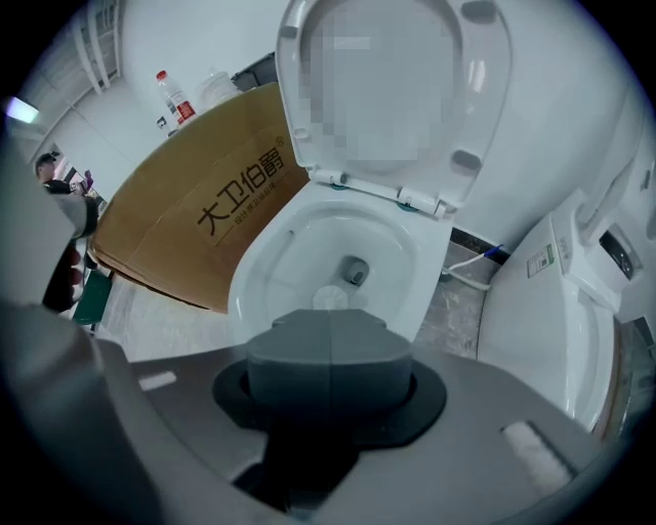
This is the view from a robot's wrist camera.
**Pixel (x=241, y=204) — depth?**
It's roughly 42.4 cm from the lens.

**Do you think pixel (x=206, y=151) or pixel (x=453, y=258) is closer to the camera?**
Pixel (x=206, y=151), it seems.

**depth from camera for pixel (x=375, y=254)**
39.9 cm.

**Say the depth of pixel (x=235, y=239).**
It's about 45.2 cm away.

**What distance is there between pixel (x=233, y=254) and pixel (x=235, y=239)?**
approx 5.4 cm

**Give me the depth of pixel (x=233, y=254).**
The camera is 46.6 cm from pixel (x=233, y=254).

